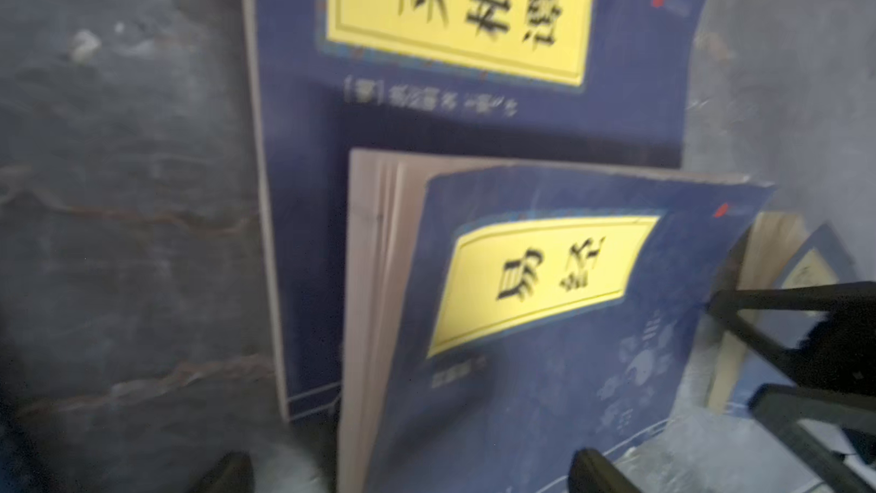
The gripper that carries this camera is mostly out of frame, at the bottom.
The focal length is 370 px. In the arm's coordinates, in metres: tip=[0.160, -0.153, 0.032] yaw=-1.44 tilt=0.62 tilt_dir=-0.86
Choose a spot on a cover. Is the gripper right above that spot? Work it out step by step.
Cover: at (464, 50)
Going straight down, the gripper lands at: (391, 466)
Offset right in the image ≈ 0.021 m
Offset up in the image ≈ 0.102 m
Image right, in the arm's axes = (cos(yaw), sin(yaw)) = (cos(-1.44), sin(-1.44)) = (0.130, -0.991)
Image up, in the arm's axes = (-sin(yaw), cos(yaw)) = (0.991, 0.130)
Move = offset right × image right + offset up × image up = 0.021 × (0.130, -0.991) + 0.102 × (0.991, 0.130) = (0.104, -0.008) m
Goal = tip + move = (0.160, -0.153) + (0.104, -0.008) = (0.264, -0.161) m
Length of the move = √(0.104² + (-0.008)²) = 0.104 m
Lined up (within 0.02 m)? 0.104 ≥ 0.02, so no
